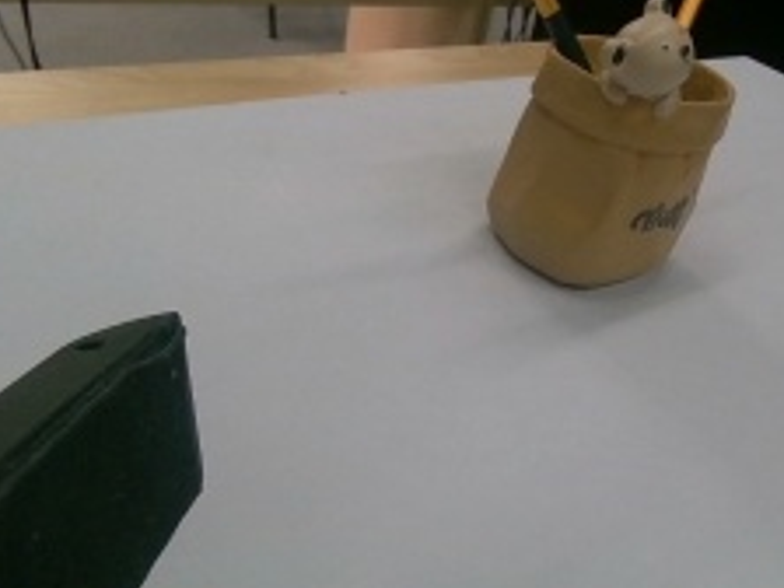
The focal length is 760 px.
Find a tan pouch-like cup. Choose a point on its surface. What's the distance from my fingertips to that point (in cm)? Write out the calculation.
Where the fingertips would meet: at (561, 346), depth: about 11.2 cm
Tan pouch-like cup: at (593, 190), depth: about 27.2 cm
Forward = object depth - fingertip depth = 27.2 - 11.2 = 16.0 cm
Right of the fingertips: about 2.6 cm
Down from the fingertips: about -5.3 cm
Distance = sqrt(forward^2 + right^2 + down^2) = sqrt(16.0^2 + 2.6^2 + (-5.3)^2) = 17.1 cm
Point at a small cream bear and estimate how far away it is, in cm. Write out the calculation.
Location: (649, 50)
Edges: (620, 33), (677, 86)
Size in the image = sqrt((677 - 620)^2 + (86 - 33)^2) = 78 px
True size: about 2.5 cm
Distance from the camera = focal length * true size / size in the image = 760 * 2.5 / 78 = 24.4 cm
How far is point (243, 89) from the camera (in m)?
0.421
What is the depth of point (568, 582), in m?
0.191
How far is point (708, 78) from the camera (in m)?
0.304
